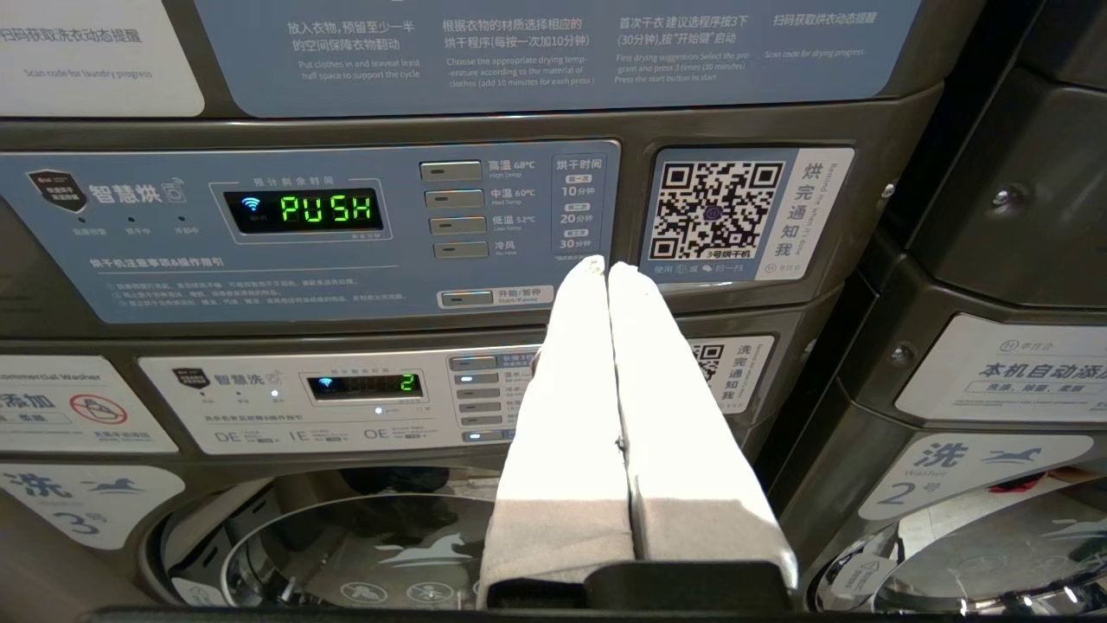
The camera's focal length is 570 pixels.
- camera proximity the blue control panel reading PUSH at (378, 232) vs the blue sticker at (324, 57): blue sticker
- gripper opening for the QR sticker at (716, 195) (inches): 2.5
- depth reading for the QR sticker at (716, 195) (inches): 11.4
